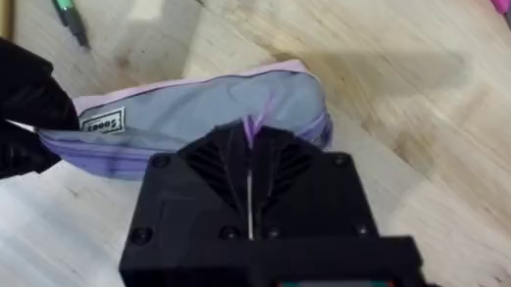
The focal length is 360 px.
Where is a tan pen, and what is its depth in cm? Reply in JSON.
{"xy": [4, 14], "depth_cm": 31.5}
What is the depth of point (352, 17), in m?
0.300
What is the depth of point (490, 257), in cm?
31.3
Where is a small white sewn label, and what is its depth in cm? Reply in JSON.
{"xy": [107, 122], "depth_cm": 26.5}
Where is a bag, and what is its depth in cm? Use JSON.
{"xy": [141, 120], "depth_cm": 26.1}
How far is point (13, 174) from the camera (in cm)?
22.8
